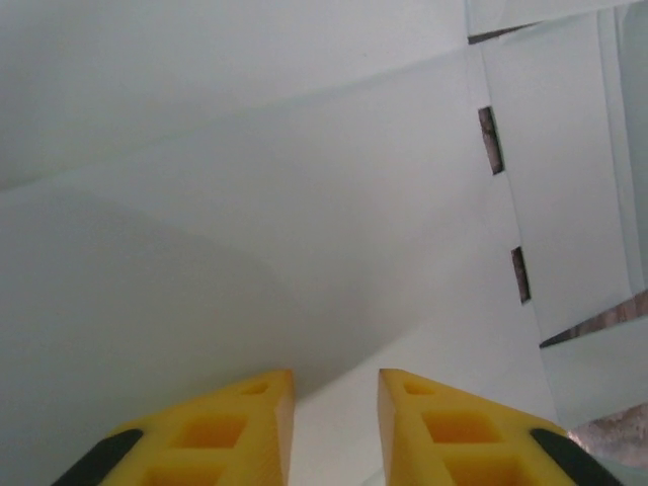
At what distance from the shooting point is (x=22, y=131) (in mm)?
70

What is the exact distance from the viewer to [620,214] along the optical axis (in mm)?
149

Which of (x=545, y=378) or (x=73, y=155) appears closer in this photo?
(x=73, y=155)

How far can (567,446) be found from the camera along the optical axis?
0.192 ft

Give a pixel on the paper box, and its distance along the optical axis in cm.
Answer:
(304, 203), 9.5 cm

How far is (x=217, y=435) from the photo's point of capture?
72 millimetres

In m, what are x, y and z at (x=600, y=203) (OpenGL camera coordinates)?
(0.100, 0.015, -0.144)

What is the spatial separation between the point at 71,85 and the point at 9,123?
0.48 inches

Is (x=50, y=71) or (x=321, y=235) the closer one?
(x=50, y=71)

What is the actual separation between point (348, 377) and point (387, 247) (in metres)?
0.04

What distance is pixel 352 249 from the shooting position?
102mm

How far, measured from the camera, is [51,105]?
0.07 meters

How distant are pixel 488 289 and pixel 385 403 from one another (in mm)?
60

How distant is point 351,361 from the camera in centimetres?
10.5

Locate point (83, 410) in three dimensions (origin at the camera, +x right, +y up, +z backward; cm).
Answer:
(-4.9, -3.3, -7.8)

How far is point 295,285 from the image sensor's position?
96 mm

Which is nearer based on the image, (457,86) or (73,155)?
(73,155)

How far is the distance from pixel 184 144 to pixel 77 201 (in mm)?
23
